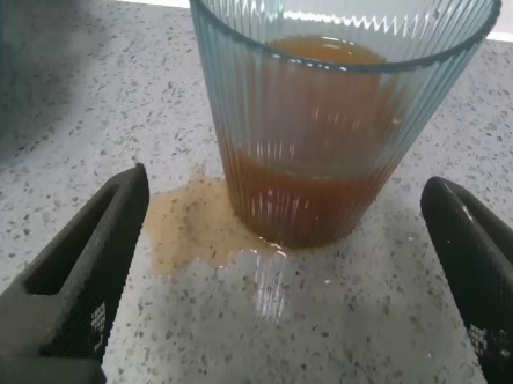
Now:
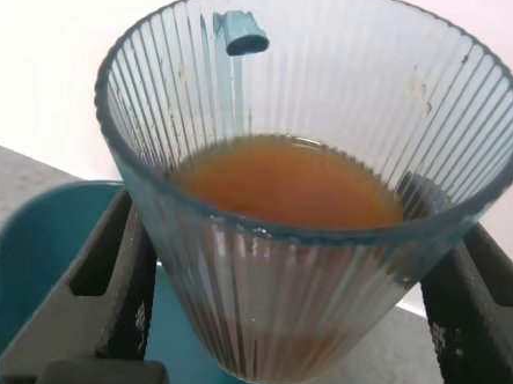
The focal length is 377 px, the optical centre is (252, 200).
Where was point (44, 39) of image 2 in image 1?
out of view
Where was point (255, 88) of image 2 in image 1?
out of view
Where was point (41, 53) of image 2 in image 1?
out of view
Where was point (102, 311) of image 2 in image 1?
on the gripper
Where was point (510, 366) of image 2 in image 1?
on the gripper
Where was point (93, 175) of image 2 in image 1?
out of view
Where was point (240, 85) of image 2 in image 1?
out of view
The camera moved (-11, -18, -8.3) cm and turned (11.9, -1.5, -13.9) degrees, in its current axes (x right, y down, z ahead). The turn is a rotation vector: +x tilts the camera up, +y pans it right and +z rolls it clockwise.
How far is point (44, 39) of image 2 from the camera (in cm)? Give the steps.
In image 1: out of view, so can't triangulate
Depth ≈ 34.2 cm
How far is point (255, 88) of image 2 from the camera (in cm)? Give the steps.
In image 1: out of view, so can't triangulate
Depth ≈ 12.9 cm
